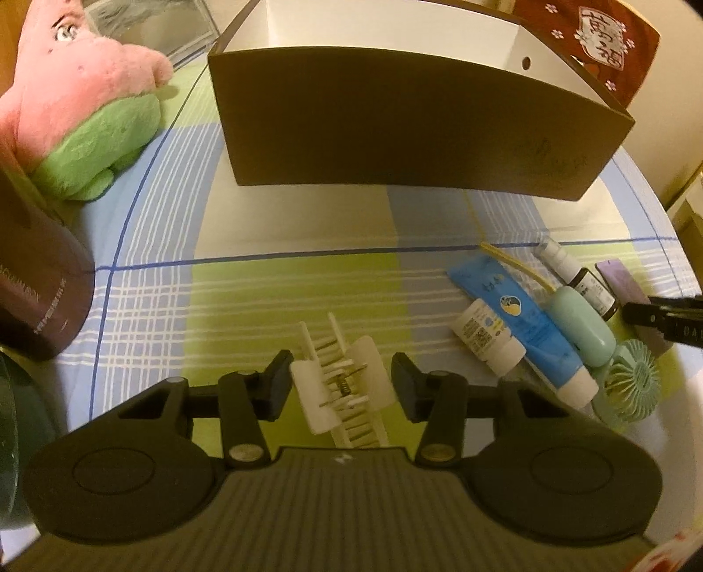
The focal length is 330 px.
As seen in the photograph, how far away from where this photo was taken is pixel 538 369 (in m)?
0.18

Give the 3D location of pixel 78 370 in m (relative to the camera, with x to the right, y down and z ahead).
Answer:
(-0.188, 0.063, 0.171)

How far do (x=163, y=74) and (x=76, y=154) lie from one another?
0.512 feet

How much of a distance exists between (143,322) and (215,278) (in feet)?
0.20

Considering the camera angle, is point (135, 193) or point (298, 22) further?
point (298, 22)

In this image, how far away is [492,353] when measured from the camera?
0.588ft

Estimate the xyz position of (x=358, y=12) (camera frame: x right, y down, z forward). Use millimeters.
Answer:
(18, -327, 301)

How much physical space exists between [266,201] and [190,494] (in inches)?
9.00

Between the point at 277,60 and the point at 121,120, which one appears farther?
the point at 121,120

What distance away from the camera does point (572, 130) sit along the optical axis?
0.20 meters

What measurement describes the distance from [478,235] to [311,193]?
0.451ft

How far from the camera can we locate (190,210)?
24.0 centimetres

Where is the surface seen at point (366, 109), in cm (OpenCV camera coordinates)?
(1.5, -11.2, 19.3)

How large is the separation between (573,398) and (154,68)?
466mm

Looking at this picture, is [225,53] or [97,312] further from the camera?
[97,312]

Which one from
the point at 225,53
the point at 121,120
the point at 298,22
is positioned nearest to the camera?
the point at 225,53

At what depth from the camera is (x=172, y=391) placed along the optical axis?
82mm

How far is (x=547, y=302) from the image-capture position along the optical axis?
20.8 centimetres

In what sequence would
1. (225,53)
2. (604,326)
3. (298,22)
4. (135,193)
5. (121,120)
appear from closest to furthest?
(225,53) → (604,326) → (121,120) → (135,193) → (298,22)

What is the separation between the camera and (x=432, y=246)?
9.36 inches

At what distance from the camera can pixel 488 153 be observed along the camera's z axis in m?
0.23

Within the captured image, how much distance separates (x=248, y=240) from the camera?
23.0cm

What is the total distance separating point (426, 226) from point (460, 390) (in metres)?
0.18
